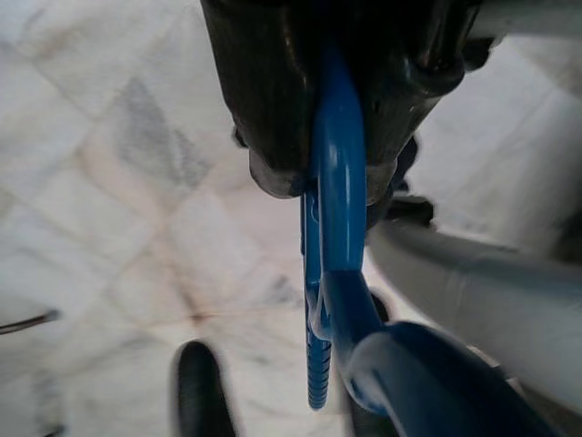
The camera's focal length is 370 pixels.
Measured from the camera, the point at (x=104, y=297) is 859mm away.
The depth at the point at (x=495, y=308) is 232mm.
The distance of the point at (x=96, y=349) from the point at (x=495, y=308) is about 926mm.
The range from the camera to the point at (x=67, y=265) is 849mm.
